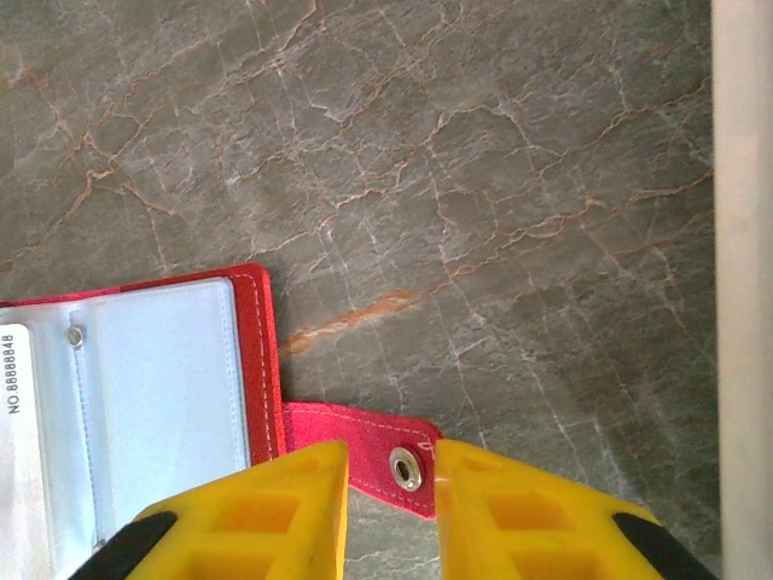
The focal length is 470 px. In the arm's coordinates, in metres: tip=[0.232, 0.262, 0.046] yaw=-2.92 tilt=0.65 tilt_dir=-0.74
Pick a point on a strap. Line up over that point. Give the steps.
Strap: pixel (364, 436)
Going straight down, the gripper lands at: (441, 429)
Error right in the image ≈ -0.020 m
Error up in the image ≈ -0.004 m
Image right, in the arm's axes = (cos(yaw), sin(yaw)) = (cos(-2.92), sin(-2.92)) = (-0.976, -0.220)
Image up, in the arm's axes = (-sin(yaw), cos(yaw)) = (0.220, -0.976)
Move = error right × image right + error up × image up = -0.020 × (-0.976, -0.220) + (-0.004) × (0.220, -0.976) = (0.019, 0.008) m
New position = tip + move = (0.232, 0.262) + (0.019, 0.008) = (0.251, 0.270) m
Distance to move = √(0.019² + 0.008²) = 0.021 m
Lined up to begin with (within 0.02 m)? 0.021 ≥ 0.02, so no
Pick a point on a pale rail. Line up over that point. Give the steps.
Pale rail: pixel (739, 278)
Going straight down, the gripper lands at: (441, 429)
Error right in the image ≈ 0.066 m
Error up in the image ≈ 0.036 m
Image right, in the arm's axes = (cos(yaw), sin(yaw)) = (cos(-2.92), sin(-2.92)) = (-0.976, -0.220)
Image up, in the arm's axes = (-sin(yaw), cos(yaw)) = (0.220, -0.976)
Move = error right × image right + error up × image up = 0.066 × (-0.976, -0.220) + 0.036 × (0.220, -0.976) = (-0.056, -0.050) m
New position = tip + move = (0.232, 0.262) + (-0.056, -0.050) = (0.176, 0.212) m
Distance to move = √((-0.056)² + (-0.050)²) = 0.075 m
Lined up to begin with (within 0.02 m)? 0.075 ≥ 0.02, so no
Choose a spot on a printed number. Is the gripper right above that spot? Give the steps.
Printed number: pixel (12, 373)
Going straight down, the gripper lands at: (441, 429)
Error right in the image ≈ -0.130 m
Error up in the image ≈ 0.012 m
Image right, in the arm's axes = (cos(yaw), sin(yaw)) = (cos(-2.92), sin(-2.92)) = (-0.976, -0.220)
Image up, in the arm's axes = (-sin(yaw), cos(yaw)) = (0.220, -0.976)
Move = error right × image right + error up × image up = -0.130 × (-0.976, -0.220) + 0.012 × (0.220, -0.976) = (0.130, 0.017) m
New position = tip + move = (0.232, 0.262) + (0.130, 0.017) = (0.362, 0.279) m
Distance to move = √(0.130² + 0.017²) = 0.131 m
Lined up (within 0.02 m)? 0.131 ≥ 0.02, so no
